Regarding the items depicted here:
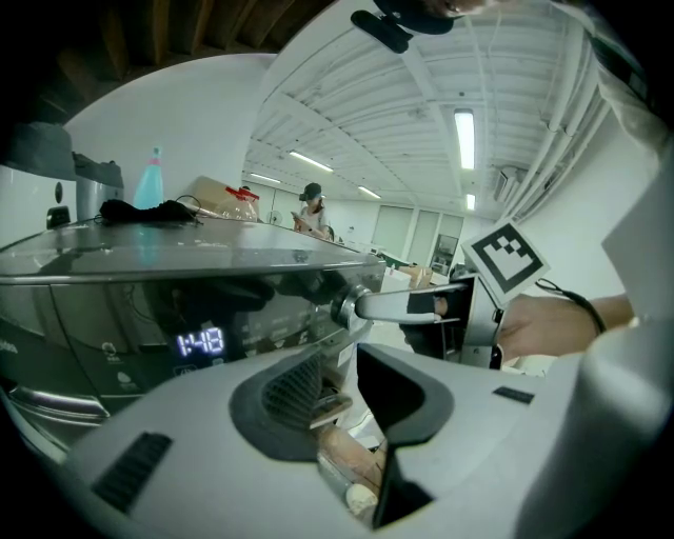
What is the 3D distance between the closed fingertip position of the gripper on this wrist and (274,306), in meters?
0.065

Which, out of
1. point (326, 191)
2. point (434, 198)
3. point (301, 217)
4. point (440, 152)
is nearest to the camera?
point (301, 217)

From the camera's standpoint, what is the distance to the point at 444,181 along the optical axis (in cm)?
306.5

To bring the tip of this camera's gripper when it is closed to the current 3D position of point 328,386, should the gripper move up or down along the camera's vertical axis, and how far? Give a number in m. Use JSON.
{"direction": "down", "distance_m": 0.145}

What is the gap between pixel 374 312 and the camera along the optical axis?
0.152 meters

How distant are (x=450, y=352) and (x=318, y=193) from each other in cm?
163.1

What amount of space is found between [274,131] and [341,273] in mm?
3834

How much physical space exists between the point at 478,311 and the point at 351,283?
0.141 m

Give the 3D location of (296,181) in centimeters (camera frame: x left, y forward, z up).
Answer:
(152.8, 525.9, 310.9)

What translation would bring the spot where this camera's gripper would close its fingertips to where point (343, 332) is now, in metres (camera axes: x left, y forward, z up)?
(0.000, 0.111, -0.041)

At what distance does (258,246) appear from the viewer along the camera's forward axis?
17.4cm

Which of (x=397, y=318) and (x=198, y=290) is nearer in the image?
(x=198, y=290)

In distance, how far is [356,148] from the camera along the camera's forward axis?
9.099 feet

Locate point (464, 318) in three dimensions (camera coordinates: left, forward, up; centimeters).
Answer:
(-11.1, 11.4, -4.5)

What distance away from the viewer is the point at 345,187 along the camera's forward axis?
518.5 cm

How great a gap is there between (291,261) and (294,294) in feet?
0.098

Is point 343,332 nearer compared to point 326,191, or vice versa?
point 343,332

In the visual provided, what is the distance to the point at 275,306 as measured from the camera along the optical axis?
0.124m

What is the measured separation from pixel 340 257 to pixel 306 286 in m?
0.085

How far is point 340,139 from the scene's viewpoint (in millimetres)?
2507

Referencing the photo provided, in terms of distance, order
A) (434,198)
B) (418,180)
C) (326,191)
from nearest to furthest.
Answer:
(418,180) < (434,198) < (326,191)

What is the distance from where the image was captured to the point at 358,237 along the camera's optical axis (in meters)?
5.571

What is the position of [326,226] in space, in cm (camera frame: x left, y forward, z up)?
(12.3, 165.0, 42.8)

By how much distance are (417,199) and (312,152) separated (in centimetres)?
366.8

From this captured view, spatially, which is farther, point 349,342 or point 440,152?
point 440,152

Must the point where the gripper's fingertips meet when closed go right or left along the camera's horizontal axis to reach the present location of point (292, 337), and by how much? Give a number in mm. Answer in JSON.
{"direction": "left", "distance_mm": 53}

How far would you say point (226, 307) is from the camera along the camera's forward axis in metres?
0.095
